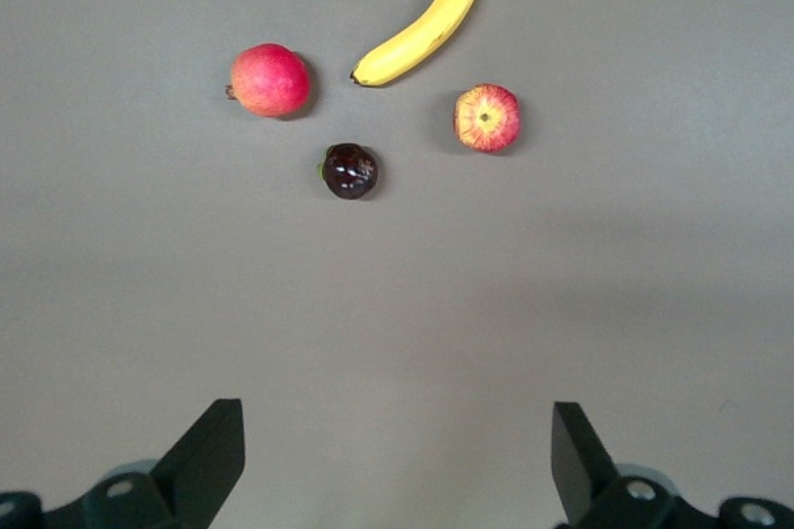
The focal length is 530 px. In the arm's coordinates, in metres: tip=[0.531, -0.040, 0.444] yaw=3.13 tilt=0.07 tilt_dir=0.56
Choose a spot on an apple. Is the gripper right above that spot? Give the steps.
Apple: at (487, 108)
Going straight down, the gripper lands at: (443, 235)
Offset right in the image ≈ 0.049 m
Offset up in the image ≈ 0.137 m
Image right, in the arm's axes = (cos(yaw), sin(yaw)) = (cos(3.13), sin(3.13)) = (-1.000, 0.012)
Image up, in the arm's axes = (-sin(yaw), cos(yaw)) = (-0.012, -1.000)
Move = offset right · image right + offset up · image up = 0.049 · (-1.000, 0.012) + 0.137 · (-0.012, -1.000) = (-0.051, -0.136) m
Goal = tip + move = (0.531, -0.040) + (-0.051, -0.136) = (0.480, -0.176) m
Length of the move = √((-0.051)² + (-0.136)²) = 0.145 m
Lined up (within 0.02 m)? 0.145 ≥ 0.02, so no
